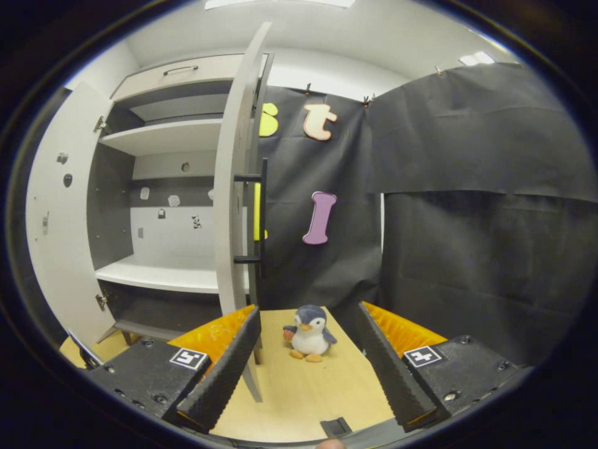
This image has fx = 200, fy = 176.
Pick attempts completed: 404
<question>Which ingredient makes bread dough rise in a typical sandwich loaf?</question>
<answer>Yeast</answer>
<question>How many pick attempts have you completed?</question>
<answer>404 pick attempts</answer>
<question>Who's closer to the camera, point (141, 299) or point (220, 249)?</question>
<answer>point (220, 249)</answer>
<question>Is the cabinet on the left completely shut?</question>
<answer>No, the cabinet on the left is open, with its shelves showing.</answer>
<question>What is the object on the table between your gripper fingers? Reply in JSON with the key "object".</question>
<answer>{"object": "plush penguin"}</answer>
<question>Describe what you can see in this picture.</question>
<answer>A plush toy sits on a light wooden surface between my two gripper fingers, with an open cabinet on the left and black sheeting with colourful letters hanging behind.</answer>
